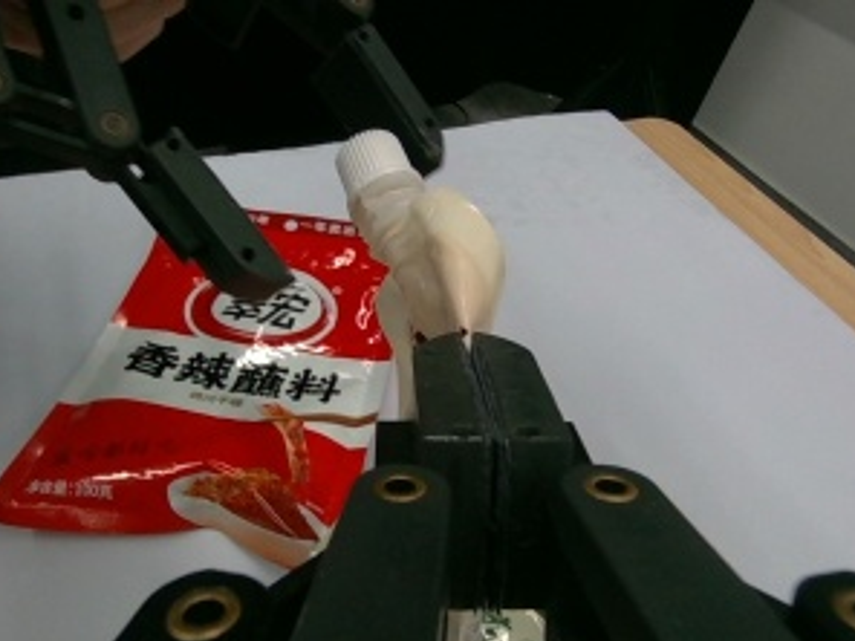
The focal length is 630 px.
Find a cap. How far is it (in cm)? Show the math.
Position in the image: (371, 151)
Edge pixels: (337, 171), (400, 147)
Size in pixels = √((400 - 337)² + (171 - 147)²) = 67 px
Real size ≈ 1.8 cm
Distance from the camera = focal length × real size / size in pixels = 630 × 1.8 / 67 = 16.9 cm
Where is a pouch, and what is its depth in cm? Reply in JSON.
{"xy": [443, 255], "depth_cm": 13.5}
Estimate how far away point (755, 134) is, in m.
1.499
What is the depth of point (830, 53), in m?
1.295
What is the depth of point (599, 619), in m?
0.064
